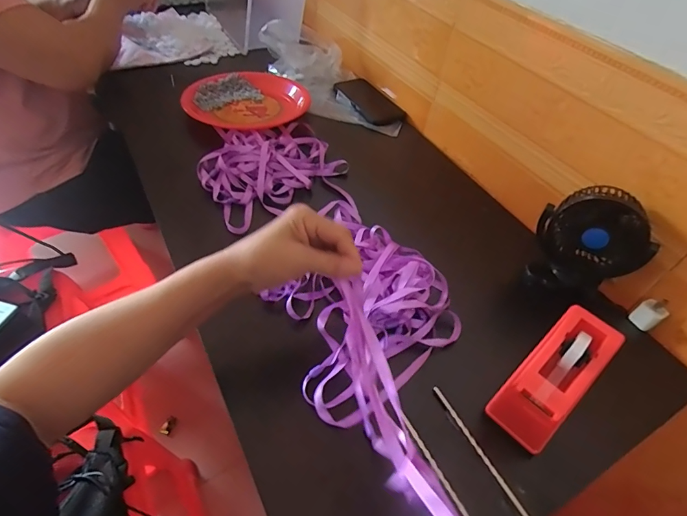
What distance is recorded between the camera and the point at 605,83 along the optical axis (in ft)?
1.64

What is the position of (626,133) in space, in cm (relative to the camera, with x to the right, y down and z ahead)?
(34.3, -15.1, 50.4)

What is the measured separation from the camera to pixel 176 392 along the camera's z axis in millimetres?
1155

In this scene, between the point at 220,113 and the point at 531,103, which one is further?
the point at 220,113

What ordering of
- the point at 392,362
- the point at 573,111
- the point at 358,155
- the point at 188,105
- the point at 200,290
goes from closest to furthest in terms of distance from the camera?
the point at 200,290 < the point at 392,362 < the point at 573,111 < the point at 188,105 < the point at 358,155

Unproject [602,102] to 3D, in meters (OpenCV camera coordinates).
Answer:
(0.318, -0.192, 0.510)

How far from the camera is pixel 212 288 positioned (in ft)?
1.18

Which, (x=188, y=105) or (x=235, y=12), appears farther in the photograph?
(x=235, y=12)

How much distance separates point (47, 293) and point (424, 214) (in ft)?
2.59

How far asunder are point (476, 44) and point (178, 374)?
105.8cm

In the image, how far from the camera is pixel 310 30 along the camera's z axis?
3.349ft

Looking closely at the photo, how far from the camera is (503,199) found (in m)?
0.69

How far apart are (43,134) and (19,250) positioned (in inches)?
12.80

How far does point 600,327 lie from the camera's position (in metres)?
0.44

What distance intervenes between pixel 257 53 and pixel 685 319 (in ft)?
3.18

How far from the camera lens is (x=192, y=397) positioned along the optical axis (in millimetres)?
1189

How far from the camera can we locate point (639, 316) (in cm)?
53.3

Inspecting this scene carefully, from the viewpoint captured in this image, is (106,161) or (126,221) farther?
(126,221)

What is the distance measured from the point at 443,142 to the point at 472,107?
90 millimetres

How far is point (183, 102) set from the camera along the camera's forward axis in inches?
29.53

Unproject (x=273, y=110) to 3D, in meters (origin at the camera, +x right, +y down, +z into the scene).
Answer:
(-0.135, -0.283, 0.797)

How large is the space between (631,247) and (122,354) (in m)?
0.56

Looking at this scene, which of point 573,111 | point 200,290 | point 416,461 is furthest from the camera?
point 573,111
